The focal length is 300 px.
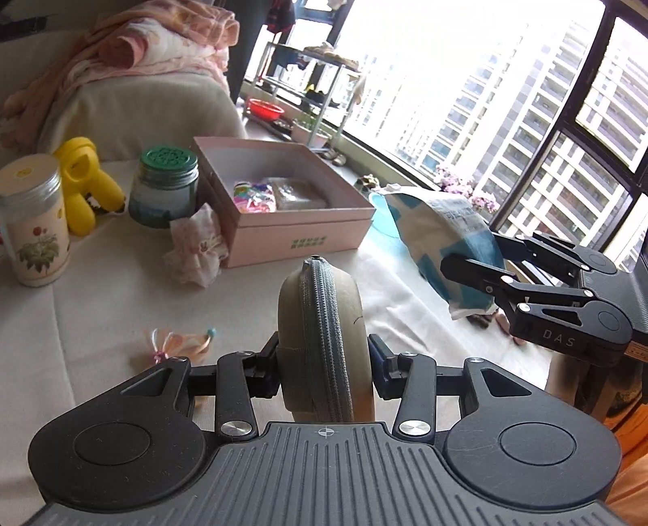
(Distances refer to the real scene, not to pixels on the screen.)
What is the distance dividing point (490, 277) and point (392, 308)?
197 mm

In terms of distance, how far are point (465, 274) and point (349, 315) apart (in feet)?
0.363

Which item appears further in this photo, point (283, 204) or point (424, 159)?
point (424, 159)

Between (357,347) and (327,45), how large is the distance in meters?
2.407

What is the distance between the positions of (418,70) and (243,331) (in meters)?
2.414

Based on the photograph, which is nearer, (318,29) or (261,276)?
(261,276)

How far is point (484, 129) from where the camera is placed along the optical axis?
1.820 meters

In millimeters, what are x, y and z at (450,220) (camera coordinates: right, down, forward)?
(81, -30, 182)

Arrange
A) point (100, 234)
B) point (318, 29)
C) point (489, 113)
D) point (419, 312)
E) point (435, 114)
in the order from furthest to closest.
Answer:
point (318, 29) > point (435, 114) > point (489, 113) > point (419, 312) > point (100, 234)

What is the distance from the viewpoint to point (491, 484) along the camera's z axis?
3.9cm

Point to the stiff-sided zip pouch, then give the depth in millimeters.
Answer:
[324, 340], 94 millimeters

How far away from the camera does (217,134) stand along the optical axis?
43.4cm

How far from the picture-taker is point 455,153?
6.597ft

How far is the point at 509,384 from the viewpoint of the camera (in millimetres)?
71

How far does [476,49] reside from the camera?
157.4cm

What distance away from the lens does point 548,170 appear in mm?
1502

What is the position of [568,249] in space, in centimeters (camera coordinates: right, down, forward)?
(21.0, -1.5, 19.8)

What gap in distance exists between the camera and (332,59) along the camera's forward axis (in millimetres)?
1784
